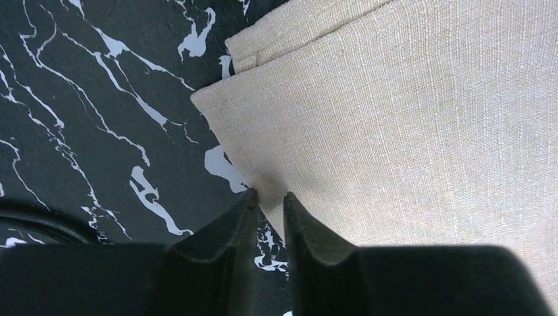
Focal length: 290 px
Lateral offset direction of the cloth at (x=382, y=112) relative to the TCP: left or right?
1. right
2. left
1
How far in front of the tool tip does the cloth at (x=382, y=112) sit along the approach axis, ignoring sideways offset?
17 millimetres
